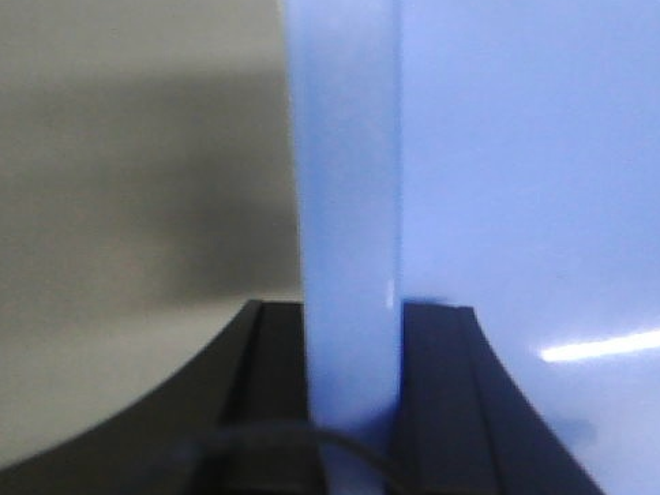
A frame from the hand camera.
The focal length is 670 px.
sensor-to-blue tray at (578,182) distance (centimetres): 13
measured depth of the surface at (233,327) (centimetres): 10
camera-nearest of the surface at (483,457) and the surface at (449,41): surface at (483,457)
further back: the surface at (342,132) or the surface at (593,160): surface at (593,160)
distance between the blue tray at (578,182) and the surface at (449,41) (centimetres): 4
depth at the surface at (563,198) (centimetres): 13
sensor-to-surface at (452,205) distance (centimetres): 13
